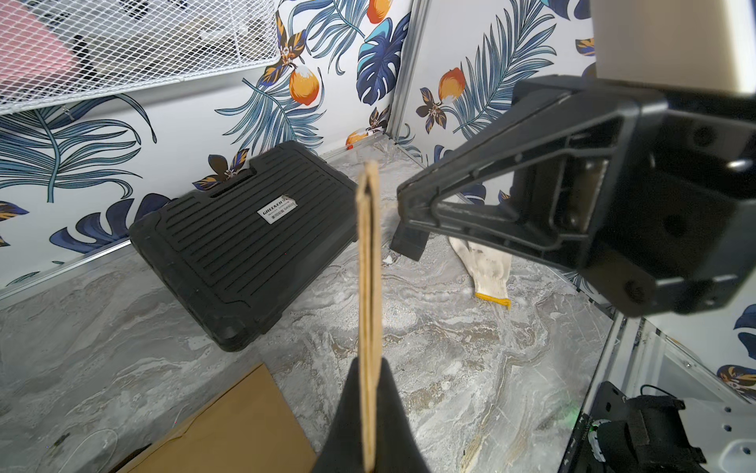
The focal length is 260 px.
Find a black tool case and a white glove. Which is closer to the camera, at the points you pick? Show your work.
Black tool case: pixel (237, 265), depth ≈ 41.6 cm
White glove: pixel (489, 274), depth ≈ 57.2 cm
Depths: 41.6 < 57.2
Closer to the camera: black tool case
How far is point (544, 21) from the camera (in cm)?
49.8
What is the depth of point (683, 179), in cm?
8.6
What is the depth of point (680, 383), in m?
0.50
